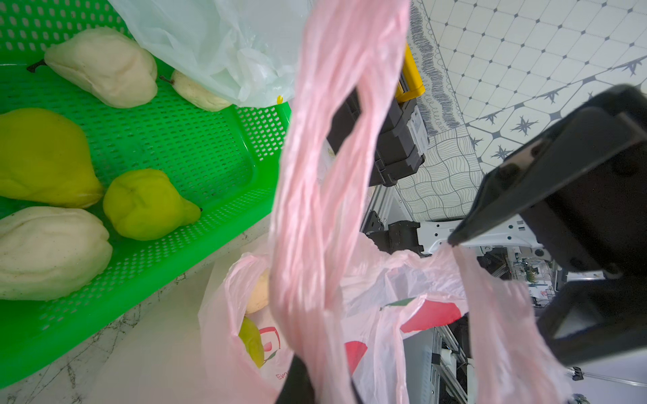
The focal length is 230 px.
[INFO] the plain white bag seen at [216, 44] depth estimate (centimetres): 25.7
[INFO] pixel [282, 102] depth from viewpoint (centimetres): 32.4
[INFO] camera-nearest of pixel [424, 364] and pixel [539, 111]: pixel [539, 111]
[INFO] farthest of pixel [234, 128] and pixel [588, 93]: pixel [588, 93]
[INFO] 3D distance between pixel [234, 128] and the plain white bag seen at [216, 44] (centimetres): 13.6
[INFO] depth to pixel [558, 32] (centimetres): 45.4
